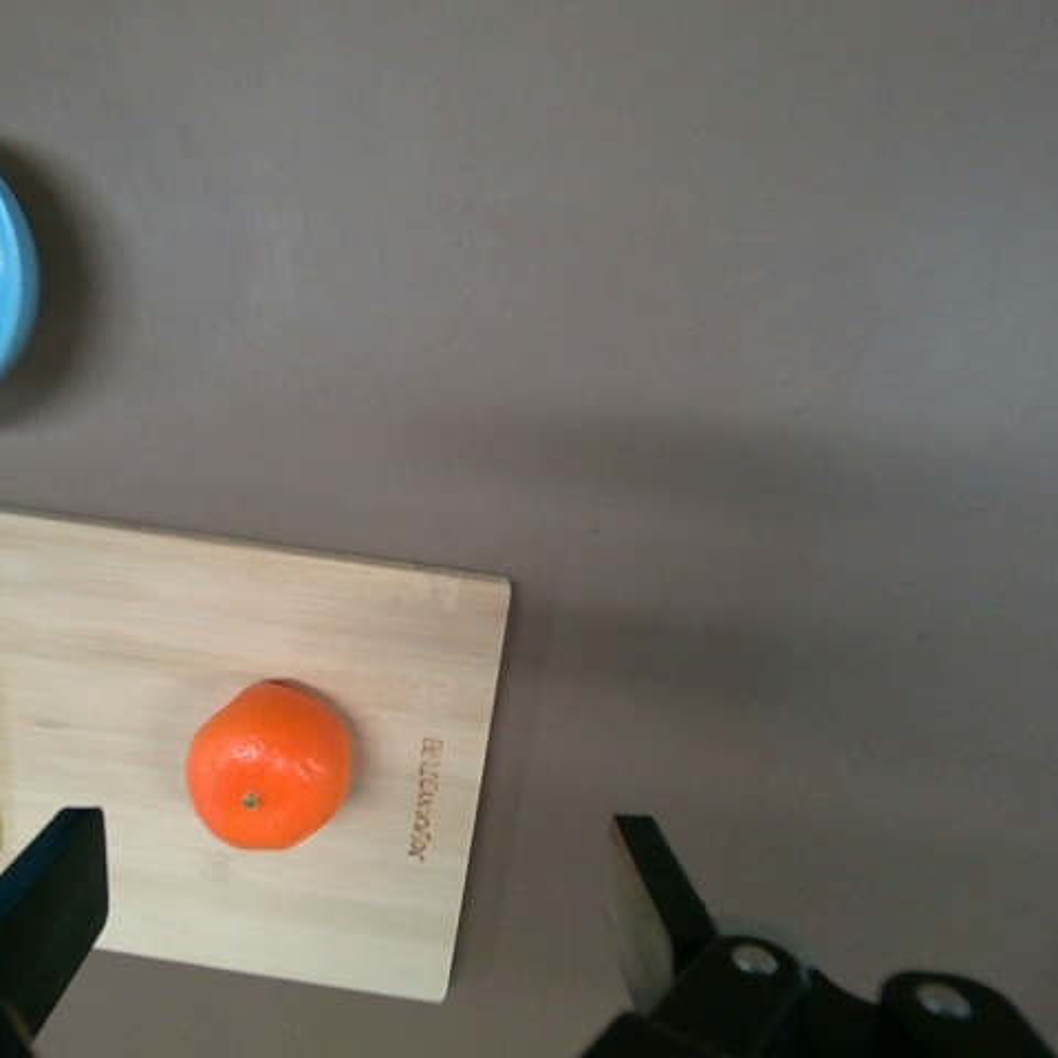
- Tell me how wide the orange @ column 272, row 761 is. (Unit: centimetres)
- ~7.9cm.
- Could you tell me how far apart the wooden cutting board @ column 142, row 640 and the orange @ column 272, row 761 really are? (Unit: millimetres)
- ~99mm.
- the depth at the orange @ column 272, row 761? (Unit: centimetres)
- ~37.4cm.
